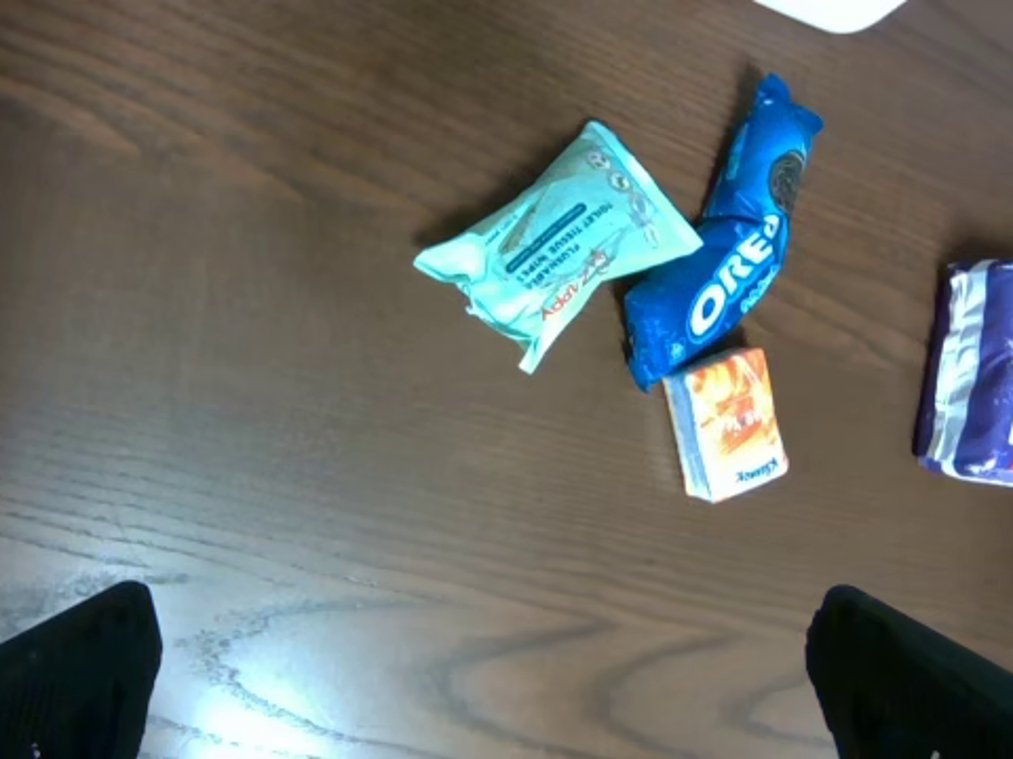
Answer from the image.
I'm curious how wide the orange box at (731, 445) is. No need to be exact.
5 cm
I'm wondering how far the orange box at (731, 445) is from the packet at (594, 224). No need to be exact.
14 cm
How far away from the viewer does the packet at (594, 224) sit? No need to be exact.
32 cm
